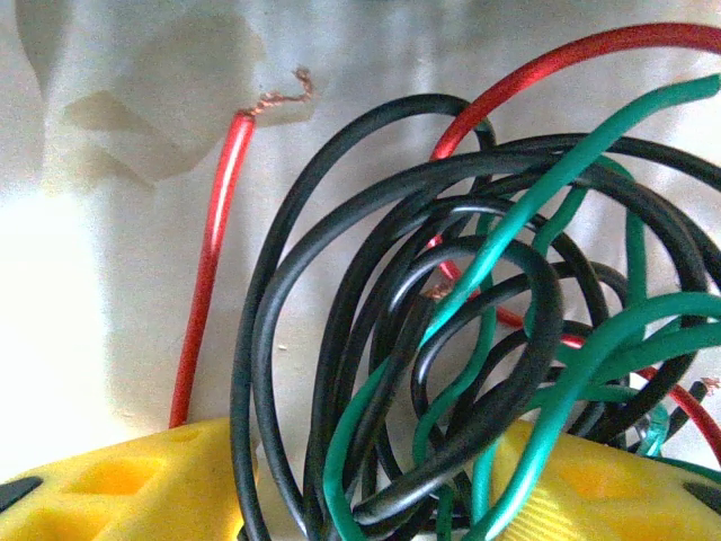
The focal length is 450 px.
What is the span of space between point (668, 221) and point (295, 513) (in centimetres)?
8.0

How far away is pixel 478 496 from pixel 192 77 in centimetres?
9.7

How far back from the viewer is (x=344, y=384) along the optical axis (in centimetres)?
7.7

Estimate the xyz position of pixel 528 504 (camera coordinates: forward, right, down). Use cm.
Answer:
(6.5, 2.6, 3.4)

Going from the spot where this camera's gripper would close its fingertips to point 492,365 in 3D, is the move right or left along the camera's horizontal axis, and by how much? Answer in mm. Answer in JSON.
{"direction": "right", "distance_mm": 30}

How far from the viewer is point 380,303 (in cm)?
8.0

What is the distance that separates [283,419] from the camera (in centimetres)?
9.2

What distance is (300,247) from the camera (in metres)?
0.072

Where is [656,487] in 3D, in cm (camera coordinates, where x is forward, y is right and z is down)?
(6.3, 4.3, 3.0)

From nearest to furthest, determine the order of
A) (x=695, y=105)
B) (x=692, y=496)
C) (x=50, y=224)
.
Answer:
(x=692, y=496)
(x=50, y=224)
(x=695, y=105)

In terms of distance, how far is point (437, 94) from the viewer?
0.284 feet

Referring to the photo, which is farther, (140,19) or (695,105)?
(695,105)

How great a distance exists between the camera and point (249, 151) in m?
0.088

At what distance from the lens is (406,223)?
0.256 feet

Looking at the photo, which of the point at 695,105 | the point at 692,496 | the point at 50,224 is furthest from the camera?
the point at 695,105

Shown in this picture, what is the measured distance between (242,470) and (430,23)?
96 mm

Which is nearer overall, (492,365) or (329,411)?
(329,411)

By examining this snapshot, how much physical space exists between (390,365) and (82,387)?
5.9 centimetres

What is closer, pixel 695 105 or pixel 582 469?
pixel 582 469

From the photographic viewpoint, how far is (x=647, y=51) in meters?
0.105

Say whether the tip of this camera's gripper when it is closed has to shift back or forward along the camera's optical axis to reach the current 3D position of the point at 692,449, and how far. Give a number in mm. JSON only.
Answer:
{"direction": "forward", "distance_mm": 20}

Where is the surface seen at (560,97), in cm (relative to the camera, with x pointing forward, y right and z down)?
(10.1, 4.8, -4.1)

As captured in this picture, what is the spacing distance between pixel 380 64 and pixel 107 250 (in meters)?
0.066

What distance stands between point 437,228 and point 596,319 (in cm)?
3.7

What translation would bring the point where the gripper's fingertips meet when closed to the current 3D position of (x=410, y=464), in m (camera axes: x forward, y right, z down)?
(0.005, 0.012, 0.008)

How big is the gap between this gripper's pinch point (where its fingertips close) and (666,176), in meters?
0.097

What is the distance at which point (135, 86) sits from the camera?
0.083 m
